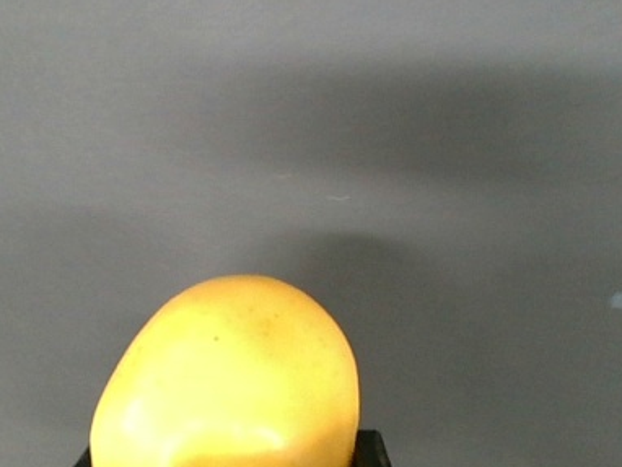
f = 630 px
The depth of the spot at (429, 461) is 24 cm.
In the real scene, the spot at (409, 251) and the spot at (346, 459) are separated by 9 cm, point to point.
From where the picture was taken, the spot at (346, 459) is about 13 cm away.
When the spot at (256, 389) and the spot at (409, 251) are compared by camera distance, the farther is the spot at (409, 251).
From the viewpoint of this photo, the spot at (404, 222) is 21 cm away.
A straight line from the spot at (429, 461) to the spot at (256, 389) would be 15 cm long.
The vector from the spot at (404, 222) to the spot at (606, 10) has a length of 8 cm.
Of the pair the spot at (207, 453) and the spot at (606, 10), the one farther out is the spot at (606, 10).
